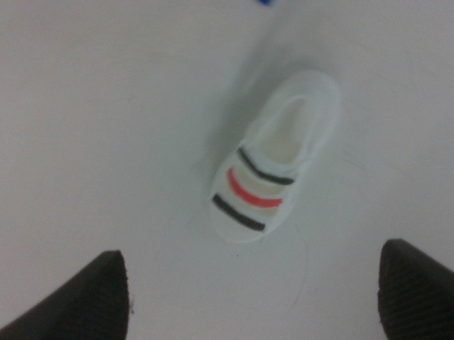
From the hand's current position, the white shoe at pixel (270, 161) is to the right.
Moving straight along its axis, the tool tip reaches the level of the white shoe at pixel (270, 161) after 14.4 centimetres.
